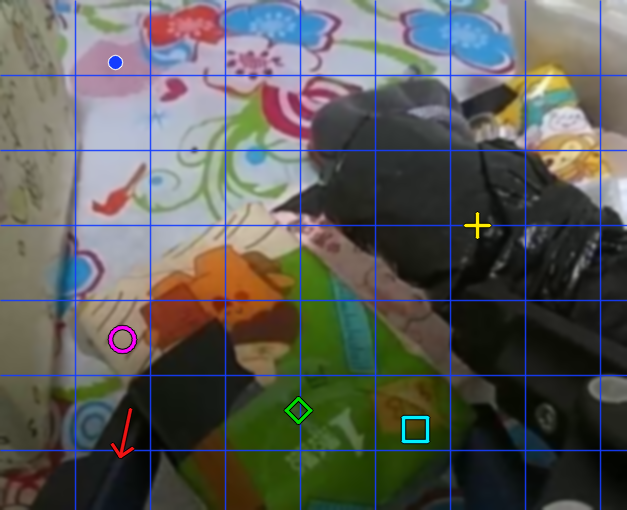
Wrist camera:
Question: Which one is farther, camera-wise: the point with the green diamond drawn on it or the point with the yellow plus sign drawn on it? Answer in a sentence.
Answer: The point with the yellow plus sign drawn on it sits farther back.

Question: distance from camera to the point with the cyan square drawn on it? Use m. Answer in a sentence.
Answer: The depth is 0.107 m.

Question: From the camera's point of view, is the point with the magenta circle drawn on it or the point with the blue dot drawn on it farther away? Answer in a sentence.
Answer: My answer is the point with the blue dot drawn on it.

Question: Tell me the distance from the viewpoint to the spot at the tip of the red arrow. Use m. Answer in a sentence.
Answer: It's about 0.090 m away.

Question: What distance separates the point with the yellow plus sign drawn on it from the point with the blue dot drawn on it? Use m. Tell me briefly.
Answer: ~0.243 m

